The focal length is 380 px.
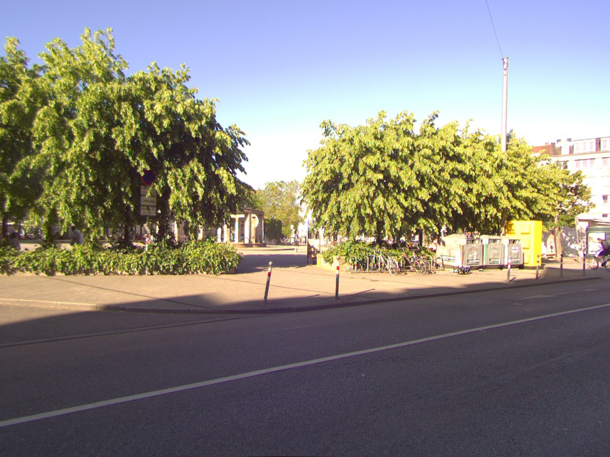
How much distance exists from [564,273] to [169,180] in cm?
1655

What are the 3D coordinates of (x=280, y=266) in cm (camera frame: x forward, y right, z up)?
(1600, -108, -158)

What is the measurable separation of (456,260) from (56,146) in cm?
1634

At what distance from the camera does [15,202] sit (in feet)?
40.6

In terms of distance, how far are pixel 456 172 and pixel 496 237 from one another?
3584 millimetres

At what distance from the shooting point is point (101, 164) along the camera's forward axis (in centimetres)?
1223

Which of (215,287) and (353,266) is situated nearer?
(215,287)

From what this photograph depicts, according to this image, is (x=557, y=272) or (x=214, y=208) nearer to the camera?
(x=214, y=208)

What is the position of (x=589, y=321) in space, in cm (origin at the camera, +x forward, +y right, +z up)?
(700, 509, -161)

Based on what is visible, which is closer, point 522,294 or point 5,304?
point 5,304

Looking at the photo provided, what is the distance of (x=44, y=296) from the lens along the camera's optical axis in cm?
833

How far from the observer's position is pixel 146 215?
13.6m

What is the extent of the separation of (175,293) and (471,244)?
1364cm

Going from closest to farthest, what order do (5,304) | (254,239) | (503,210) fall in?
(5,304) < (503,210) < (254,239)

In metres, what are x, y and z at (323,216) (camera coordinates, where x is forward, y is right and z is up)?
(16.09, 0.76, 0.51)

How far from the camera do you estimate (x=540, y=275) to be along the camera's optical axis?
613 inches

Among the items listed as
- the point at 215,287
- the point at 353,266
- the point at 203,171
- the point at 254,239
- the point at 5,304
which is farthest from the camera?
the point at 254,239

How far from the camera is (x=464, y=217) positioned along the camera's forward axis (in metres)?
20.9

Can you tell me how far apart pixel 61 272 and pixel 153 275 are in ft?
10.4

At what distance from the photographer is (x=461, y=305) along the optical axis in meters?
8.60

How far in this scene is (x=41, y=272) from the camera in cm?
1227

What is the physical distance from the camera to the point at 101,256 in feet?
41.6

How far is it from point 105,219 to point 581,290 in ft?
51.6
